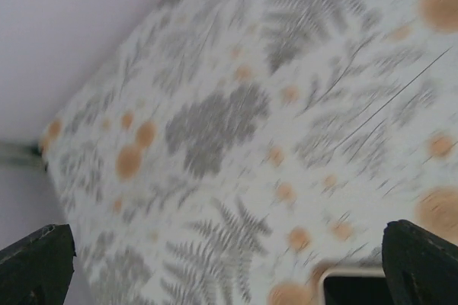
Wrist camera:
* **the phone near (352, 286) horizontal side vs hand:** right
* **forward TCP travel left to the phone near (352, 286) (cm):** 10.7
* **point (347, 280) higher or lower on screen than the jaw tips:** lower
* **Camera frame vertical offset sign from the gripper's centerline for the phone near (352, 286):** down
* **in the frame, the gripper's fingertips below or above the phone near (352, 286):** above
